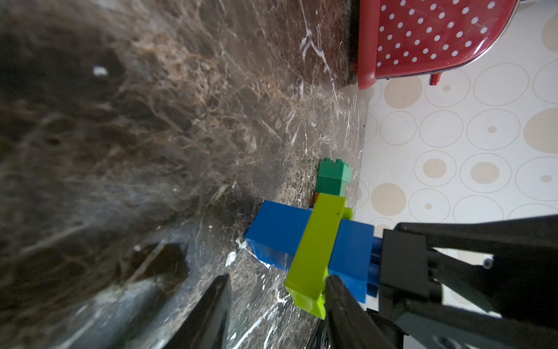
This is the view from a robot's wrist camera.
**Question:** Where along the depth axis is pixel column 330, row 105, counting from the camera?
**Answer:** 27 cm

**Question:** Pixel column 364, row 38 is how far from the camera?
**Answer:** 31 cm

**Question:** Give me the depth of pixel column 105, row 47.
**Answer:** 6 cm

